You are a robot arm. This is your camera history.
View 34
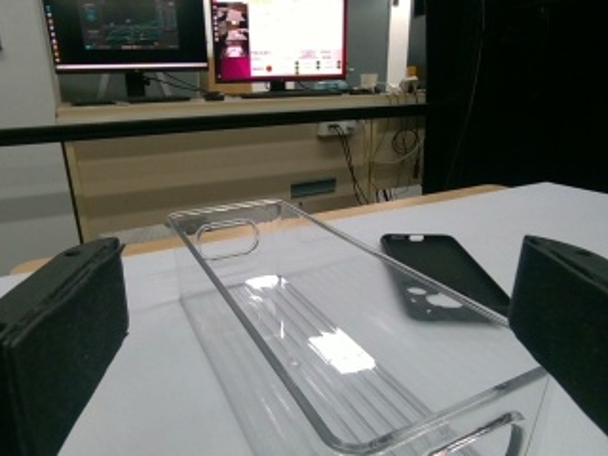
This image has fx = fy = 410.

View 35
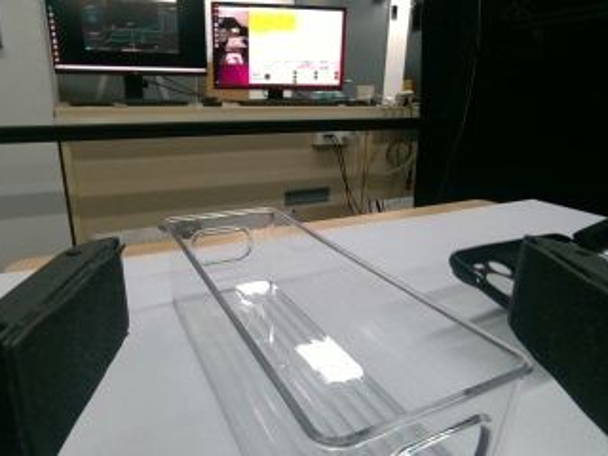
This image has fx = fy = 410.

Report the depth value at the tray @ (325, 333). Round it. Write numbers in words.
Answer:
Thirty-one centimetres
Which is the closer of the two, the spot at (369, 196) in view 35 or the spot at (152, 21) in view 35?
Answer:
The spot at (152, 21) in view 35
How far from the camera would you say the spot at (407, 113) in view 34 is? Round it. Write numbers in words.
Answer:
One hundred forty-one centimetres
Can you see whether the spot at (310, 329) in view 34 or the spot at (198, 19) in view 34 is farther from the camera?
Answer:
The spot at (198, 19) in view 34
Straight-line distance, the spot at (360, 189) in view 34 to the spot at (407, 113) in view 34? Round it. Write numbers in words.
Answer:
Forty-six centimetres
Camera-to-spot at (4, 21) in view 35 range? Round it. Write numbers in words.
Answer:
One hundred seven centimetres
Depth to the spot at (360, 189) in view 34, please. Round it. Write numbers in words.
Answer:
One hundred eighty centimetres
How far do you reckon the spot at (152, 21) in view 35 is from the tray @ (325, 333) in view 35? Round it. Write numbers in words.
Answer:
One hundred sixty-six centimetres
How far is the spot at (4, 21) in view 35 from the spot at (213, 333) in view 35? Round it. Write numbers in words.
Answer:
One hundred twenty-seven centimetres
